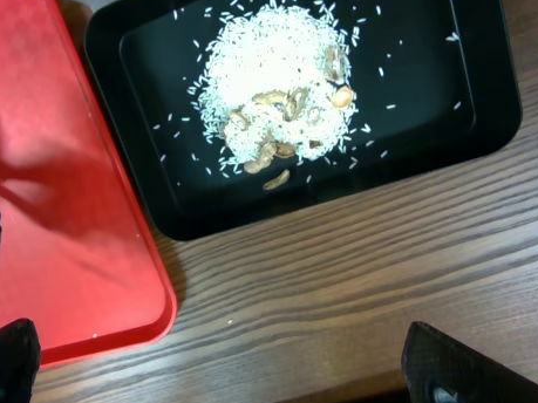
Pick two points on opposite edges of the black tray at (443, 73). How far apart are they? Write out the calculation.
True span ~ 27.5 cm
Edge pixels: (112, 129), (503, 21)
Apparent span = sqrt((503 - 112)**2 + (129 - 21)**2) = 406 px
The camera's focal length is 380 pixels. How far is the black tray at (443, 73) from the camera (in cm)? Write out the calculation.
Depth = focal length * true span / apparent span = 380 * 27.5 / 406 = 25.7 cm
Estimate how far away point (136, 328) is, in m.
0.38
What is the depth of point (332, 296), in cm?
34.0
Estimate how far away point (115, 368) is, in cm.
40.2
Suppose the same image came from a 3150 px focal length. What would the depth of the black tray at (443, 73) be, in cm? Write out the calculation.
Depth = focal length * true span / apparent span = 3150 * 27.5 / 406 = 213.4 cm
